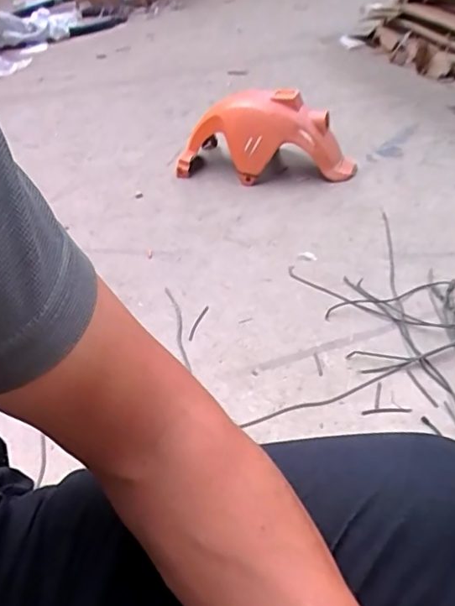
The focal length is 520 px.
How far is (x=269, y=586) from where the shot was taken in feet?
0.805

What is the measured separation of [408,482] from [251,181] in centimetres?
114.7

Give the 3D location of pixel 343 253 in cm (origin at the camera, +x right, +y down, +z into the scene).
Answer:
(24.2, -10.2, 108.0)

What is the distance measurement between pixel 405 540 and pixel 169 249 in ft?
3.079

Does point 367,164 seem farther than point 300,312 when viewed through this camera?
Yes

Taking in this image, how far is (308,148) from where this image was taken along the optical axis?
130.6 centimetres

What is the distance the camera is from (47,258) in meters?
0.222

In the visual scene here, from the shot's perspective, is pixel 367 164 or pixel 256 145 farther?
pixel 367 164

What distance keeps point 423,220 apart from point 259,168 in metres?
0.428

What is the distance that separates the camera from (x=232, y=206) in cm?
130.4

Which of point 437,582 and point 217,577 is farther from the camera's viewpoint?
point 437,582

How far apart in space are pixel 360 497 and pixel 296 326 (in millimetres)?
625

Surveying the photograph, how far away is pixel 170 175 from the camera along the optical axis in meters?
1.456

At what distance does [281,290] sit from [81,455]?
75.8 centimetres

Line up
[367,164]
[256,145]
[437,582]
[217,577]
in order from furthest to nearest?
[367,164] → [256,145] → [437,582] → [217,577]

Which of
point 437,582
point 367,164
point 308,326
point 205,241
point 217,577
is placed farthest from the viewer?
point 367,164

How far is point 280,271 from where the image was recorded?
1053 mm

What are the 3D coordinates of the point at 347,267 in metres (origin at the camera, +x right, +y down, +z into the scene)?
(0.240, -0.071, 1.034)

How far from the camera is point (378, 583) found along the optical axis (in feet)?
0.937

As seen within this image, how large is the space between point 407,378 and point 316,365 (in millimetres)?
143

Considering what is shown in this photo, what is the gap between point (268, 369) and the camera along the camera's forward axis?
33.53 inches

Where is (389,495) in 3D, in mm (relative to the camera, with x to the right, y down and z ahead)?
(95, 114, 303)

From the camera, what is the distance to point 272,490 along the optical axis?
26.6 centimetres
